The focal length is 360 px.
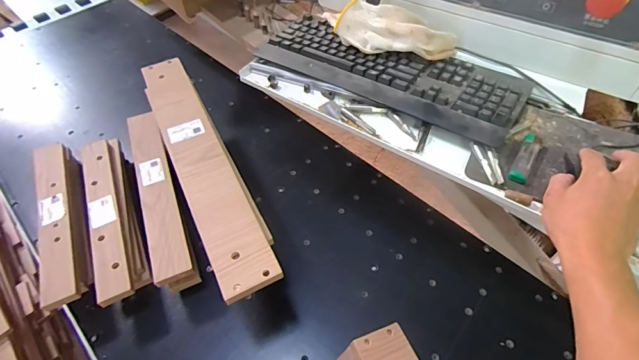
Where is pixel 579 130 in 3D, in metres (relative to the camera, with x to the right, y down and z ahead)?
(0.379, -0.071, 0.528)

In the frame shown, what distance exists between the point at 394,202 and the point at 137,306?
0.51 m

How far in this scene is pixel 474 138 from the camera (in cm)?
50.9

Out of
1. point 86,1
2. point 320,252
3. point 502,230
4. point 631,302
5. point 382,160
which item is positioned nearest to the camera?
point 631,302

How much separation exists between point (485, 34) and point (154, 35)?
100.8 cm

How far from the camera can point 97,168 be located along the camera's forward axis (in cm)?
73.4

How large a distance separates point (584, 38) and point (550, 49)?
0.04 meters

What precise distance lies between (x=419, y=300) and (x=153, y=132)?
2.023 feet

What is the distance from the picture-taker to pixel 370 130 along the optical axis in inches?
21.68

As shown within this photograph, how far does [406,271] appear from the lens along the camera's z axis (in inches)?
25.36

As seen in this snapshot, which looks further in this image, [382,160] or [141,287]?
[382,160]

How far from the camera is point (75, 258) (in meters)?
0.63

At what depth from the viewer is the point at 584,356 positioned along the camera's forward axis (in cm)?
32.4

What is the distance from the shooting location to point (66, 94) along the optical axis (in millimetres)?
1030

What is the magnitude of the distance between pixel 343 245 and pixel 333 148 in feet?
0.81

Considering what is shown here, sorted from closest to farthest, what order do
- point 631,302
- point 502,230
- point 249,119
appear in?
point 631,302 → point 249,119 → point 502,230

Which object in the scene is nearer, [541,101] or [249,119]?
[541,101]

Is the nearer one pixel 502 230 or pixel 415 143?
pixel 415 143

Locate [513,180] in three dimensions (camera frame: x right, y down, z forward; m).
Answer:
(0.255, 0.000, 0.477)

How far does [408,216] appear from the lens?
0.71 meters

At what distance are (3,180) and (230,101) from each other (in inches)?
23.05

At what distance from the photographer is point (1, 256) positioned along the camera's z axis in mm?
1303

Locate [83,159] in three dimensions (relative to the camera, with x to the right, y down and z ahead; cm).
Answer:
(-49.3, -4.2, 75.6)
